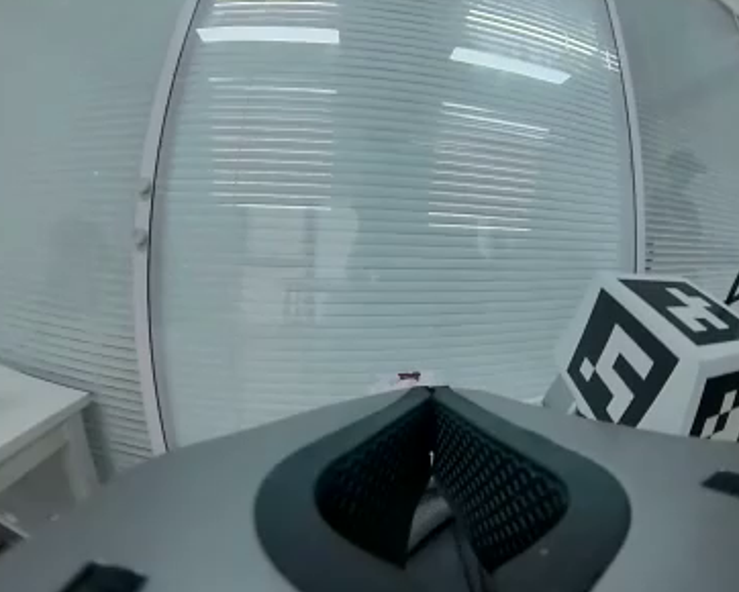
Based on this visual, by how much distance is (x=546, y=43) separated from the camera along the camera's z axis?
1.753 feet

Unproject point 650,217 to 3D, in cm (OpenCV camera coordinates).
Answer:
(76.3, -18.9, 61.0)

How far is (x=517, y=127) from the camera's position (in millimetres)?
571

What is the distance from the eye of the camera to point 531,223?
60.7 cm

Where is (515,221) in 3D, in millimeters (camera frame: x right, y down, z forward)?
(316, -157, 605)

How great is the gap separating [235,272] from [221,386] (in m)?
0.23

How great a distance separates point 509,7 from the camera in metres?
0.52

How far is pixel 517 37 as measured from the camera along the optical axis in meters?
0.53

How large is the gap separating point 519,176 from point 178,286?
75.1 cm

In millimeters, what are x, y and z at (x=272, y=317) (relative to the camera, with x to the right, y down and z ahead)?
(-188, 44, 611)

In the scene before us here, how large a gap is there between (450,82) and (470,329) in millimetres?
548

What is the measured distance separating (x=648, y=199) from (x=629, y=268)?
0.21m

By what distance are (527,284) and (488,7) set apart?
70.8 cm

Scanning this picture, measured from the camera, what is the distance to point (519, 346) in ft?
2.13

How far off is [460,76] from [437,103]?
0.303 feet

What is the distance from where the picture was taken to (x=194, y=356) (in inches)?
24.10

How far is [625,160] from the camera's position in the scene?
588mm

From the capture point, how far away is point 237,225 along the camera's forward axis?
578 mm
